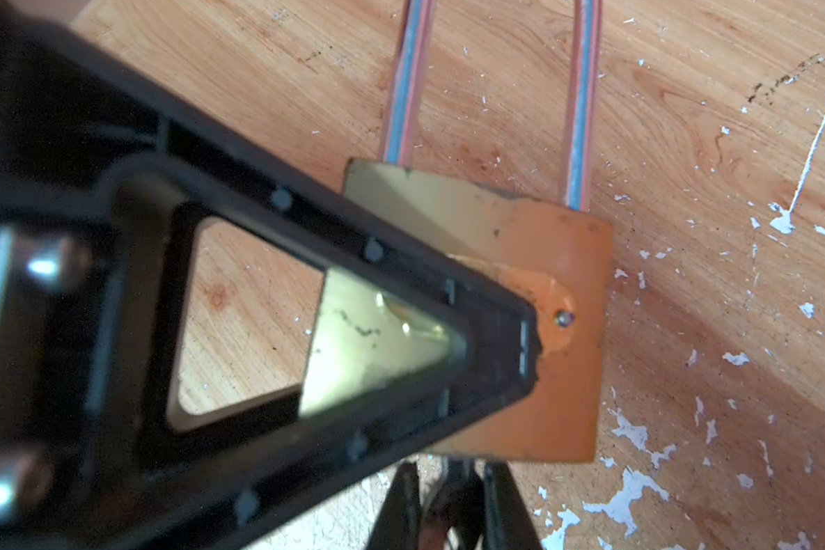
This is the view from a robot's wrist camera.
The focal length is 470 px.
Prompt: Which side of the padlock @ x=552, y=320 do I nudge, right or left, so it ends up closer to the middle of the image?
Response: right

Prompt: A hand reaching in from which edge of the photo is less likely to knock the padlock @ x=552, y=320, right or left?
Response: left

